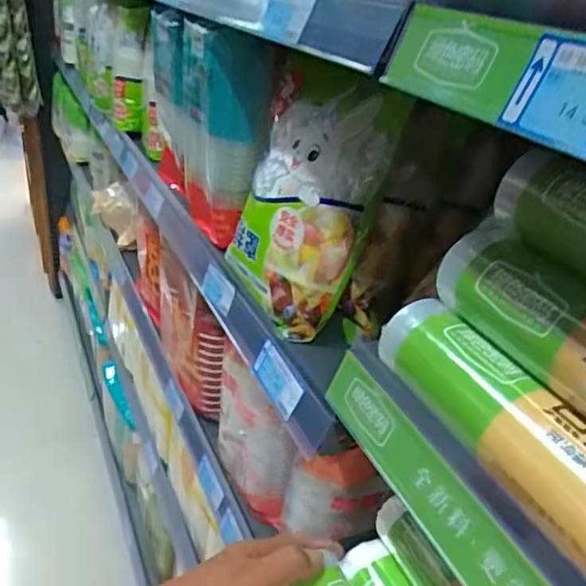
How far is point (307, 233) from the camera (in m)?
0.517
